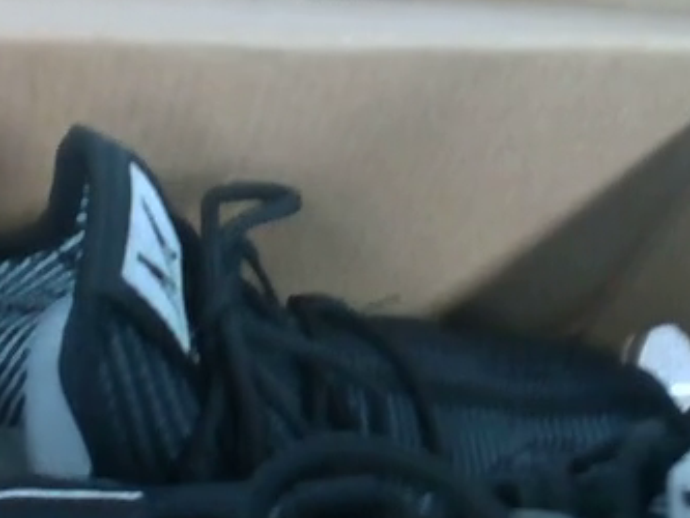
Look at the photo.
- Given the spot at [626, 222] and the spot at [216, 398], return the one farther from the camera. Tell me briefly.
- My answer is the spot at [626, 222].
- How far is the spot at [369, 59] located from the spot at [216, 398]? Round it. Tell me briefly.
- 8 centimetres
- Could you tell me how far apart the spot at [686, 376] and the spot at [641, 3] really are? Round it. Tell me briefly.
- About 11 centimetres, straight-line.
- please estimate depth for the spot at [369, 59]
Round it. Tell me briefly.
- Roughly 26 centimetres from the viewpoint.
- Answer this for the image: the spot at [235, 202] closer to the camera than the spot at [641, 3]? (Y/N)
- Y.
